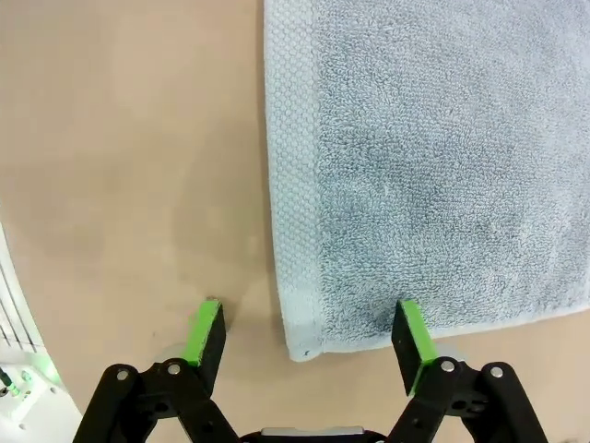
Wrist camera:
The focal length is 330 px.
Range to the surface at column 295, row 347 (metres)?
0.154 metres

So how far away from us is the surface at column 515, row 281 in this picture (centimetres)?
14.9 centimetres

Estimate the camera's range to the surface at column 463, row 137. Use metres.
0.123 metres

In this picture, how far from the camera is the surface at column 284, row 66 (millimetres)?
112 millimetres

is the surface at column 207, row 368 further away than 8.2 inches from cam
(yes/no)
No

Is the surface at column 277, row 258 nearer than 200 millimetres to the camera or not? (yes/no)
Yes

